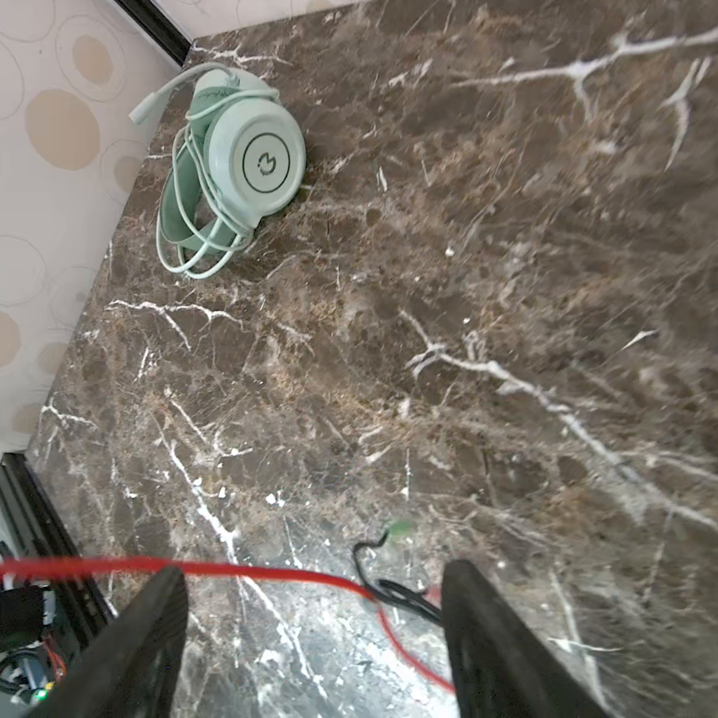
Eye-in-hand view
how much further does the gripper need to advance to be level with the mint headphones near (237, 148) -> ~35 cm
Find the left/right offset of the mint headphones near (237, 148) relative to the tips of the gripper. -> 7 cm to the left
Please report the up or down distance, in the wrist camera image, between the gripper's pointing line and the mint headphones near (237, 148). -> 8 cm up
